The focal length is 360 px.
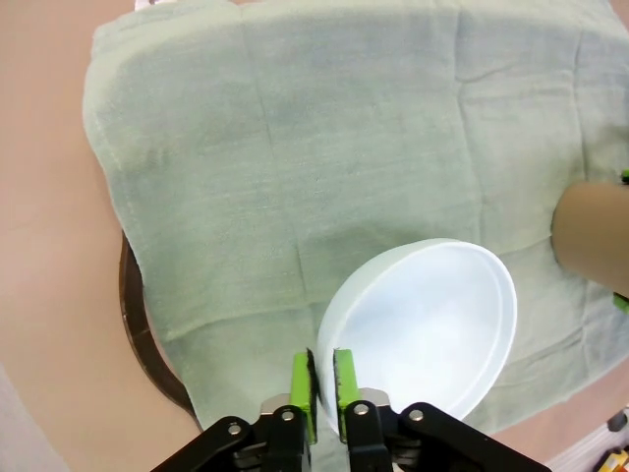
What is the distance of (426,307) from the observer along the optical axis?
166mm

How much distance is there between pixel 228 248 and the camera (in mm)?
184

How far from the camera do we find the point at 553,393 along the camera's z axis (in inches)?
10.52

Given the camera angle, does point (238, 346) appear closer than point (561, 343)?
Yes

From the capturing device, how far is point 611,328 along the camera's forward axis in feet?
0.861

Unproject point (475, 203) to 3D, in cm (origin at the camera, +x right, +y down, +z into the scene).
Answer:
(10.1, -2.5, 20.2)

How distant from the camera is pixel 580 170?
8.47 inches

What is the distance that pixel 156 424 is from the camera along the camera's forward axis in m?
0.208

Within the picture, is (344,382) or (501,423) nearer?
(344,382)

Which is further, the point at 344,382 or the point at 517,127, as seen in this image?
the point at 517,127

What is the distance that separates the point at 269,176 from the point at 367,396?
114mm

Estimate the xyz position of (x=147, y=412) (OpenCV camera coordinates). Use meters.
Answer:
(-0.109, 0.114, 0.205)

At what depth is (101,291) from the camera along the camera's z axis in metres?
0.179

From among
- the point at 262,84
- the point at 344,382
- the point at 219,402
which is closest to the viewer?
the point at 344,382

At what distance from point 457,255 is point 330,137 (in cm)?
8.4

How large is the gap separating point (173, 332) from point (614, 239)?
27.5 centimetres

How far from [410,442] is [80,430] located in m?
0.243

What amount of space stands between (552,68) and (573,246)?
0.412 ft

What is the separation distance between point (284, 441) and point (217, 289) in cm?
11.6

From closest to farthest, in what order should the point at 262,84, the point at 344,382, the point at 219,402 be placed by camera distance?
1. the point at 344,382
2. the point at 262,84
3. the point at 219,402

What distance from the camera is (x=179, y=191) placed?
17.2 cm

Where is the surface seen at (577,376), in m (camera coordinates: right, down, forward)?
(0.268, 0.133, 0.269)

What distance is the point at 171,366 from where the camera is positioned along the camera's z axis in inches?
7.73
